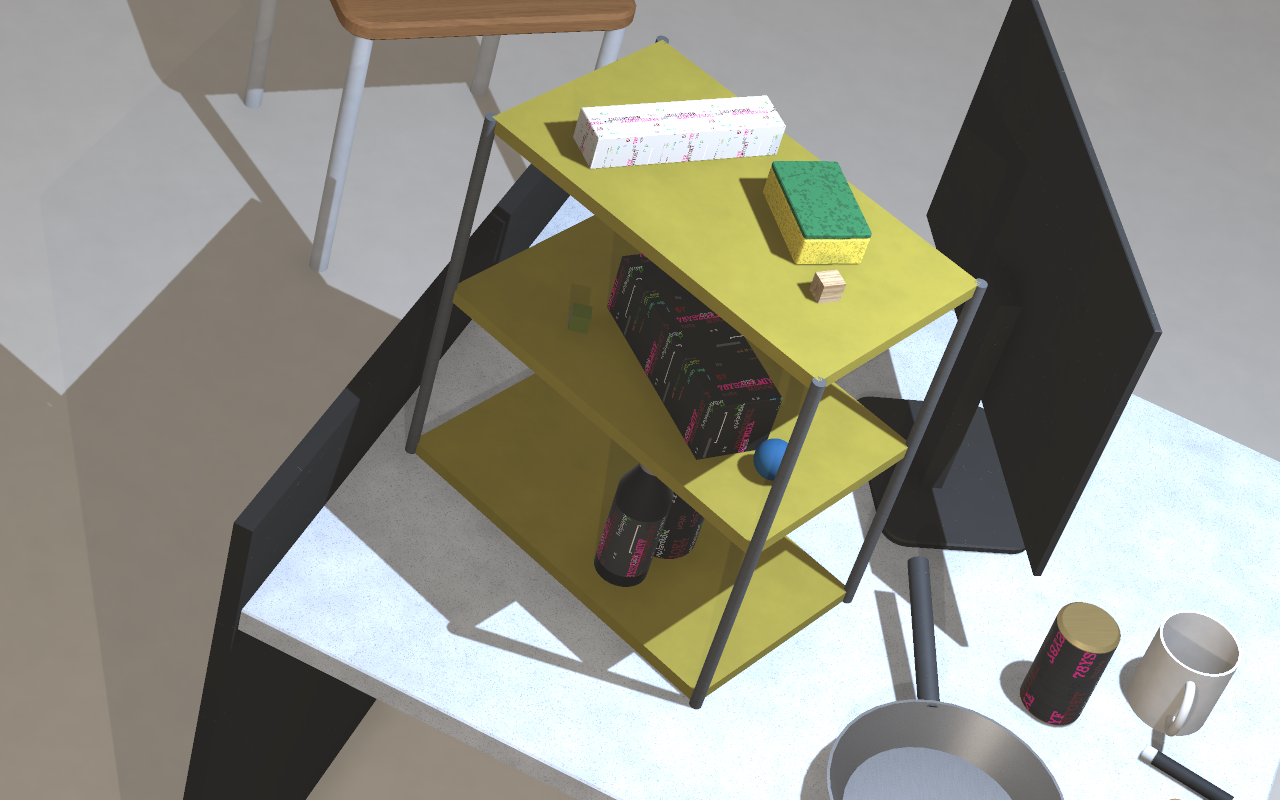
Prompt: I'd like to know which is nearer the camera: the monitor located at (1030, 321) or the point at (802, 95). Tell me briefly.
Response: The monitor located at (1030, 321) is the nearer one.

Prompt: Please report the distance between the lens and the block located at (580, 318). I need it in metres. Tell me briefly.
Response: About 2.57 m.

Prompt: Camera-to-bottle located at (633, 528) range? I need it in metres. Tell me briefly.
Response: It's roughly 2.59 m from the lens.

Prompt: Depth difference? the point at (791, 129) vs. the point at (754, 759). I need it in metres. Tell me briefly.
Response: Just about 1.88 m.

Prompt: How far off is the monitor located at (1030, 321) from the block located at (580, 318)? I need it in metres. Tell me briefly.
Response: Around 0.46 m, point to point.

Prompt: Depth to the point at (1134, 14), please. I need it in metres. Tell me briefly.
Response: It's roughly 4.93 m from the lens.

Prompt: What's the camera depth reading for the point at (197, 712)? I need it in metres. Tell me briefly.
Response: Close to 3.28 m.

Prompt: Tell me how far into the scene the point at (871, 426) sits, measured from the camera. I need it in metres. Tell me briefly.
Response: About 2.58 m from the camera.

